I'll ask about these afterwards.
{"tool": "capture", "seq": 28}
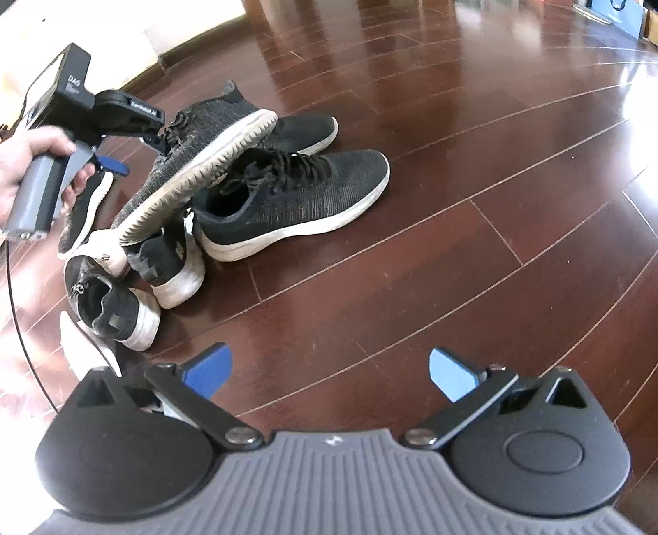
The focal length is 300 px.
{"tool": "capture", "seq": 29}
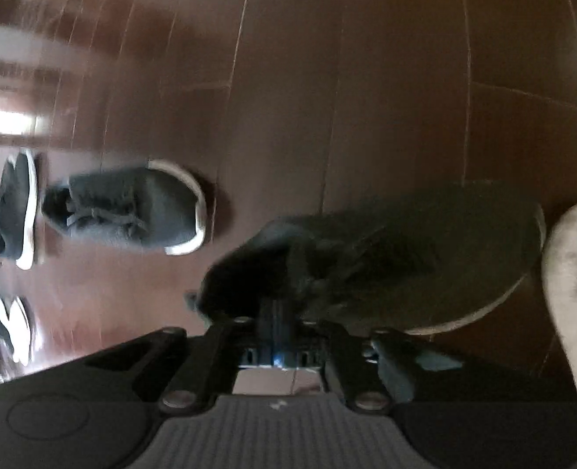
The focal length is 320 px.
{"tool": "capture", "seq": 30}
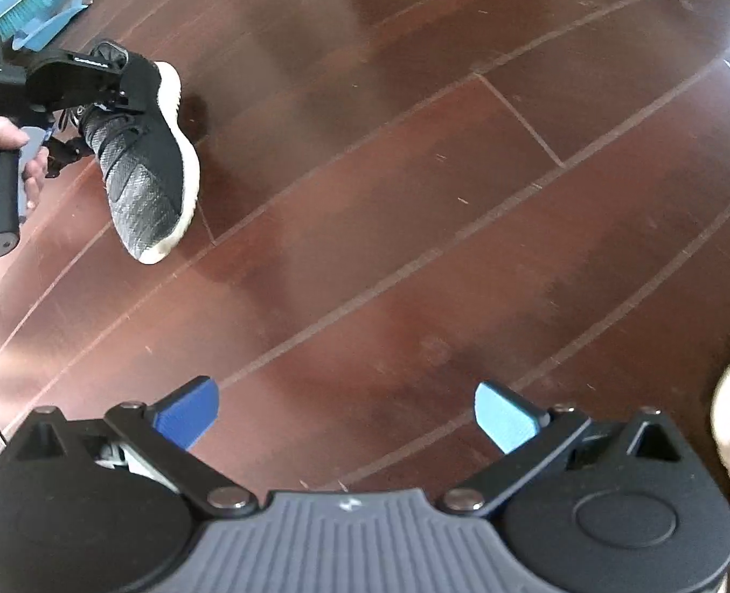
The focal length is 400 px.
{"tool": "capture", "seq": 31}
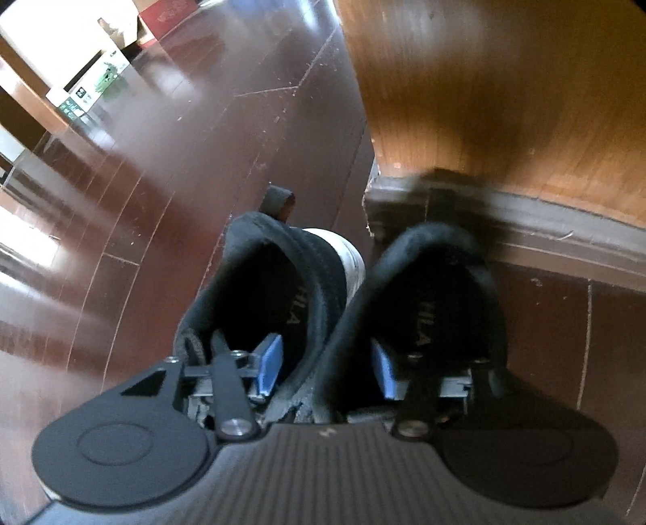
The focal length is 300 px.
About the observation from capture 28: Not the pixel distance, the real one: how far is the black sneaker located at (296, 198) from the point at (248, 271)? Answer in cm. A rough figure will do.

About 12cm

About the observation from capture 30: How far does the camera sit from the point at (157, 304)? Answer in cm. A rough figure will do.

About 37cm

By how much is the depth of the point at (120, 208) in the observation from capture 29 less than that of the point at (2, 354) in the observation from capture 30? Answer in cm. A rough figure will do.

13cm

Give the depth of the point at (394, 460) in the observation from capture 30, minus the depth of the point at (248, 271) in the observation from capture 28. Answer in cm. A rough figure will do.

-9cm

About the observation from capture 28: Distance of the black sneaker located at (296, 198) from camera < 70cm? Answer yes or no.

Yes

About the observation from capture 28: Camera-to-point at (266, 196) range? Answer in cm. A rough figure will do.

About 33cm

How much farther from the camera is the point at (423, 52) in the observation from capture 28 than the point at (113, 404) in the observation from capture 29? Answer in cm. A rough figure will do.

51cm

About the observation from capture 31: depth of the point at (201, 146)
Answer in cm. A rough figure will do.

About 42cm

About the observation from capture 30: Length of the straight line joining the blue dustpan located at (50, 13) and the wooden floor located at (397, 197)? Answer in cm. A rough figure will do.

About 103cm

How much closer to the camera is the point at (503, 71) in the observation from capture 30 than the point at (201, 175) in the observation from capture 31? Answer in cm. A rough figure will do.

8cm

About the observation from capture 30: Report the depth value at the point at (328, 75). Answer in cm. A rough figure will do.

About 36cm

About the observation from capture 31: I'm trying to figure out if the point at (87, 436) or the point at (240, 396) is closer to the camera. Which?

The point at (87, 436)

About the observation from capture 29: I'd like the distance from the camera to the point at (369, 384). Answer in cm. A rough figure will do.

About 6cm

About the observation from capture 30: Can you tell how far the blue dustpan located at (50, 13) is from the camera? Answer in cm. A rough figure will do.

About 56cm

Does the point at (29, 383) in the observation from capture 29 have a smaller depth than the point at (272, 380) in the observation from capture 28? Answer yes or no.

Yes

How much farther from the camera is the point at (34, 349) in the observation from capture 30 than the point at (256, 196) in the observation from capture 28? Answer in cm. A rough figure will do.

9cm

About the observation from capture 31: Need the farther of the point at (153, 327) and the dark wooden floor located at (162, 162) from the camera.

The dark wooden floor located at (162, 162)

